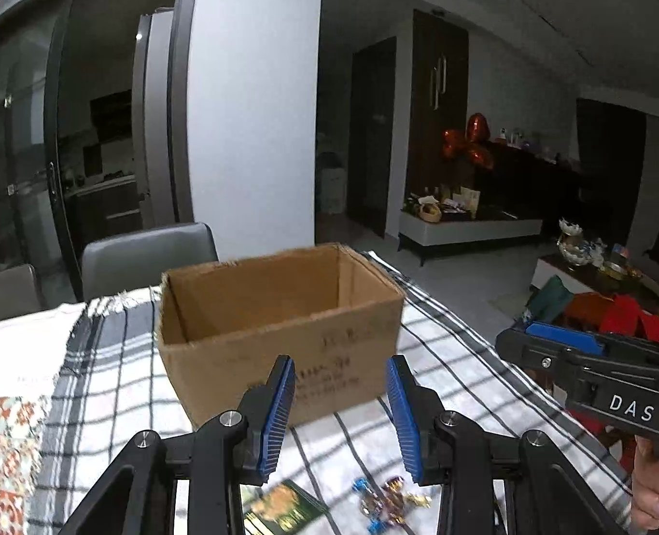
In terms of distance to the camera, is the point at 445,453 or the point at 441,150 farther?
the point at 441,150

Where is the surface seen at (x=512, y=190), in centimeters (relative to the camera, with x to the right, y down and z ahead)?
(201.8, -89.1, 277.7)

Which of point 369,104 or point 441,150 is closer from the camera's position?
point 441,150

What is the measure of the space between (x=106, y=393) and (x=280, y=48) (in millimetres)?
1422

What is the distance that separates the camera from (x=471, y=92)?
2328mm

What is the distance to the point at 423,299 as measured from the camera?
566 mm

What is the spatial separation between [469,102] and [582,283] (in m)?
2.020

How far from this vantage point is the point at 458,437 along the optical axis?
0.217 ft

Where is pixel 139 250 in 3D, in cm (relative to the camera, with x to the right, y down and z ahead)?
(-45.9, -4.8, 61.3)

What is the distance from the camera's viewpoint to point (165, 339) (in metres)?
0.223

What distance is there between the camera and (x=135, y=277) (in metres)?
0.602

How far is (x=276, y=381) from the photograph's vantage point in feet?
0.323

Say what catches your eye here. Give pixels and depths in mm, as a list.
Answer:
- green snack packet (281, 514): 196 mm
- checked tablecloth (465, 374): 378 mm

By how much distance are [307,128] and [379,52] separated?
2027mm

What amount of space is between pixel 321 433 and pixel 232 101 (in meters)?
1.318

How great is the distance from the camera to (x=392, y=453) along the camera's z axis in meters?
0.272

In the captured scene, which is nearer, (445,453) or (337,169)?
(445,453)

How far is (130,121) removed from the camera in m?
2.577
